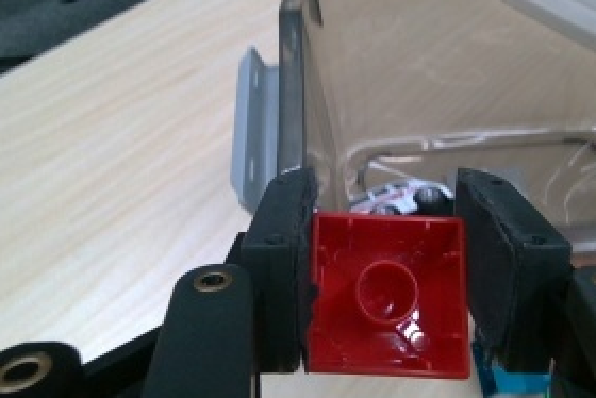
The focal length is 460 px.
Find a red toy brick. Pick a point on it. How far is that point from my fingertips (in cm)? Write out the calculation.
Where the fingertips would meet: pixel (386, 216), depth ≈ 11.4 cm
Red toy brick: pixel (386, 294), depth ≈ 9.5 cm
Ahead = object depth − fingertip depth = 9.5 − 11.4 = -1.9 cm
Right of the fingertips ≈ -0.1 cm
Down from the fingertips ≈ 1.5 cm
Total distance = √(ahead² + right² + down²) = √((-1.9)² + (-0.1)² + 1.5²) = 2.4 cm
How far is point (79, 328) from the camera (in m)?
0.27
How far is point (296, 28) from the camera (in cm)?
21.1
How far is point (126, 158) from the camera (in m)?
0.33
